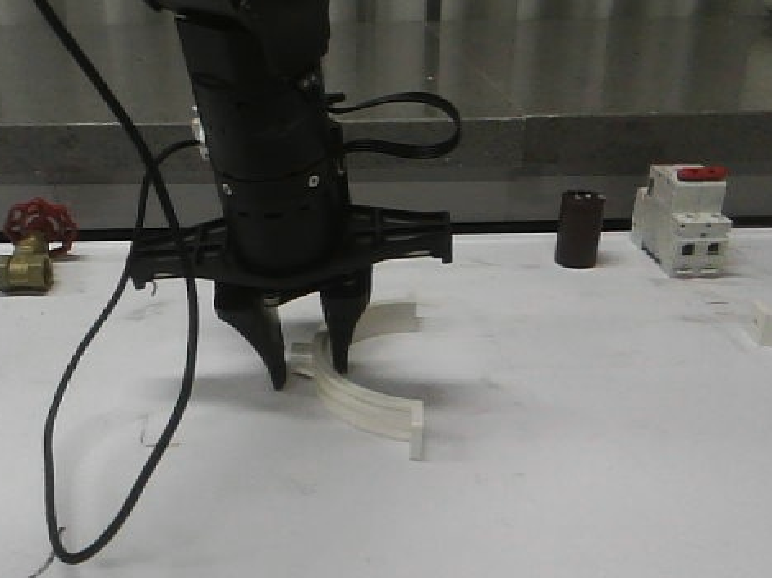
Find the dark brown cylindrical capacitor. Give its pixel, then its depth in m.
(582, 212), 0.574 m
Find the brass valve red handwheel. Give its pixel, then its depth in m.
(43, 229), 0.599 m
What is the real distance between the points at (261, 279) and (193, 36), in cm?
11.7
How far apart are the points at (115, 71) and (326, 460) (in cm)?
101.3
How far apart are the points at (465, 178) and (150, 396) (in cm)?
32.9
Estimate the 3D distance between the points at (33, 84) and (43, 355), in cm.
88.5
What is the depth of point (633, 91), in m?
1.326
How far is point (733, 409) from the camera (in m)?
0.424
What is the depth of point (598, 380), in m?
0.456
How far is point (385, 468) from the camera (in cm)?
38.4
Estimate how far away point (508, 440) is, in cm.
40.2
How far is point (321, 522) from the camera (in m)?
0.350
